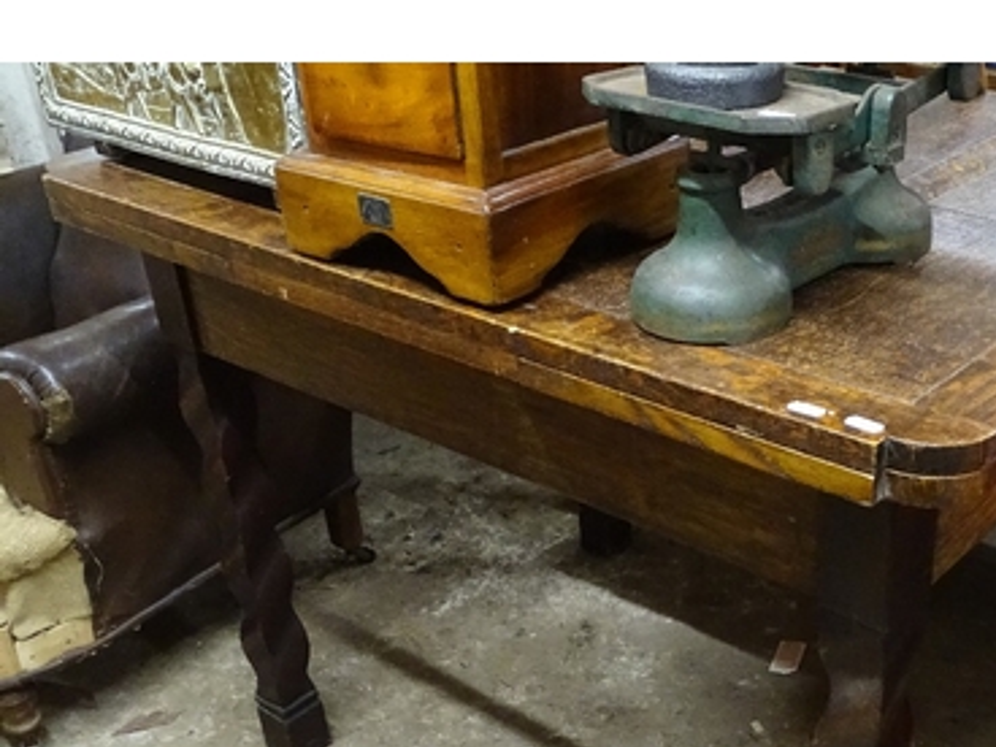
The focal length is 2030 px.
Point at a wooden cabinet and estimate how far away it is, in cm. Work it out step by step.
Location: (466, 166)
Endpoints: (282, 161), (672, 188)
Size in pixels = sqrt((672 - 282)^2 + (188 - 161)^2) = 391 px
Actual size ≈ 39.7 cm
Depth = focal length * actual size / size in pixels = 2030 * 39.7 / 391 = 206.1 cm
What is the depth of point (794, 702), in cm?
312.3
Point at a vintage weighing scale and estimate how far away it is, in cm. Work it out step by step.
Location: (810, 166)
Endpoints: (634, 277), (978, 87)
Size in pixels = sqrt((978 - 634)^2 + (277 - 87)^2) = 393 px
Actual size ≈ 38.0 cm
Depth = focal length * actual size / size in pixels = 2030 * 38.0 / 393 = 196.3 cm
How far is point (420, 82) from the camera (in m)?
2.01
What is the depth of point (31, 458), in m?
2.82
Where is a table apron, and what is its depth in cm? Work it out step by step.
Location: (523, 431)
Endpoints: (193, 307), (816, 545)
Size in pixels = sqrt((816 - 193)^2 + (545 - 307)^2) = 667 px
Actual size ≈ 72.5 cm
Depth = focal length * actual size / size in pixels = 2030 * 72.5 / 667 = 220.7 cm
